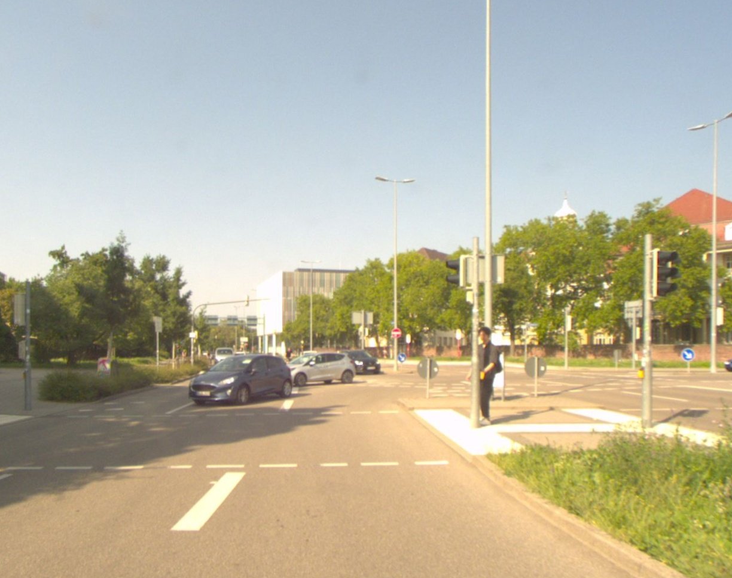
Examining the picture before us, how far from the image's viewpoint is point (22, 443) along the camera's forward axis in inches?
361

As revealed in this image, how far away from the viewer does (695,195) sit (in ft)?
282

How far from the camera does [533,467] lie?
6.68 meters

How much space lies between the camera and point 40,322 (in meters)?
33.8

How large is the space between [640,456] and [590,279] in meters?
68.9

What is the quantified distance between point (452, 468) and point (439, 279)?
251 feet

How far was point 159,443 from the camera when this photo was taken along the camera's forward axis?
936 cm

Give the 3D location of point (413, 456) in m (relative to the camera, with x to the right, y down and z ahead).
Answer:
(0.66, 2.56, 8.21)

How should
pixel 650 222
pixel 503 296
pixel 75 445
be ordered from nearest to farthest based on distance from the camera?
pixel 75 445 < pixel 503 296 < pixel 650 222

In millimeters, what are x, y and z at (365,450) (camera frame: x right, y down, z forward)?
(-70, 2639, 8738)

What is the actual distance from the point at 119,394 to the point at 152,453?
458 inches

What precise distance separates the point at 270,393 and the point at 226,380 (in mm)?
2043

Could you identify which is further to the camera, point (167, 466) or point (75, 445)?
point (75, 445)

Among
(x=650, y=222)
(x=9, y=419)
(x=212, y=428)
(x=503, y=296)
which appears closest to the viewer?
(x=212, y=428)

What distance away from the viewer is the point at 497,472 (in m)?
6.58

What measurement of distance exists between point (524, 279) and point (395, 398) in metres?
48.0

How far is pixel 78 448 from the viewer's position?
28.8ft

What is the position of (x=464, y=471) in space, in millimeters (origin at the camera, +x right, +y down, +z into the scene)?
(1245, 2425, 7247)

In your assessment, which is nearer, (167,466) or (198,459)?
(167,466)

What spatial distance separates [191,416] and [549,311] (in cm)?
6771

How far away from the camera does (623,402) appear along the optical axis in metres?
16.1

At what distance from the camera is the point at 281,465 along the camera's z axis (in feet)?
24.6
